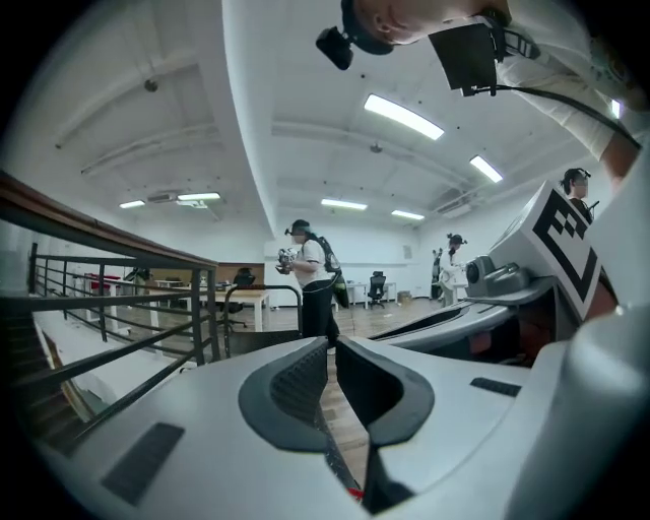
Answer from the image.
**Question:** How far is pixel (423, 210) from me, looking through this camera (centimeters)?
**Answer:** About 489.1 cm from the camera.

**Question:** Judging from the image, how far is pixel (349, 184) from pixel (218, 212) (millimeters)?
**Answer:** approx 4264 mm

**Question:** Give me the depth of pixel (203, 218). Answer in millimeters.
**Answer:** Roughly 4151 mm from the viewpoint.

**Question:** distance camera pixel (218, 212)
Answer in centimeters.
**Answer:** It's 431.4 cm away.

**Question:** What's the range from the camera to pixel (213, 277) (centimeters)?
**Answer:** It's about 99.1 cm away.

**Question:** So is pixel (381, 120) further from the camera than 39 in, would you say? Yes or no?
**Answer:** Yes.

